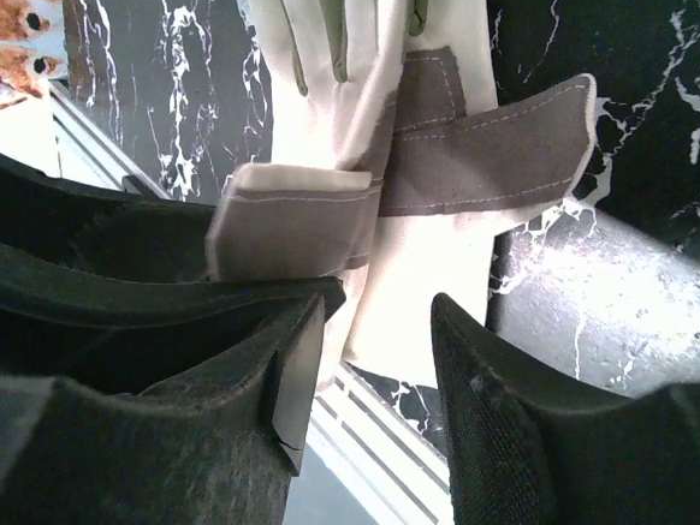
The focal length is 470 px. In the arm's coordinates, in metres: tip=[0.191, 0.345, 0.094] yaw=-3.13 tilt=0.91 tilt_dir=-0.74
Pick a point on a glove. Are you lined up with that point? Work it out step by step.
Glove: at (476, 167)
Spot straight below the gripper: (494, 253)
Offset right in the picture ≈ -0.006 m
Offset up in the picture ≈ 0.037 m
Picture right, in the arm's axes = (cos(yaw), sin(yaw)) = (cos(-3.13), sin(-3.13)) = (-1.000, -0.012)
Picture up, in the arm's axes = (-sin(yaw), cos(yaw)) = (0.012, -1.000)
Move = offset right × picture right + offset up × picture up = -0.006 × (-1.000, -0.012) + 0.037 × (0.012, -1.000) = (0.006, -0.037) m
New position = tip + move = (0.191, 0.345) + (0.006, -0.037) = (0.197, 0.308) m
Length of the move = √(0.006² + (-0.037)²) = 0.037 m
Lined up (within 0.02 m)? 0.037 ≥ 0.02, so no
